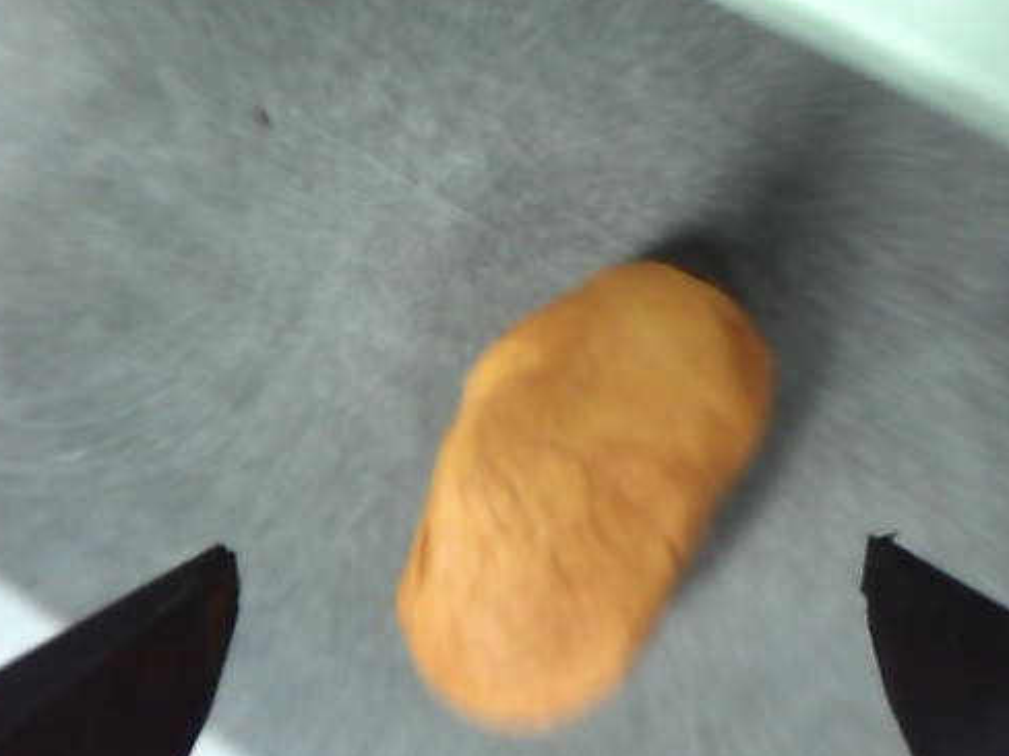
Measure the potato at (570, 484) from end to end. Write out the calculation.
True span ≈ 8.8 cm
Edges: (445, 701), (693, 274)
Span in pixels = sqrt((693 - 445)^2 + (701 - 274)^2) = 494 px
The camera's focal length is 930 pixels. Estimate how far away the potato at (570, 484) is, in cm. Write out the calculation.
Depth = focal length * true span / span in pixels = 930 * 8.8 / 494 = 16.6 cm
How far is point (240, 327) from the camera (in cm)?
22.2
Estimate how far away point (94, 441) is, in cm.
23.6
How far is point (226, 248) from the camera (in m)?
0.22
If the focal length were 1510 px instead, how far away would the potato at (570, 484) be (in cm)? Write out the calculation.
Depth = focal length * true span / span in pixels = 1510 * 8.8 / 494 = 26.9 cm
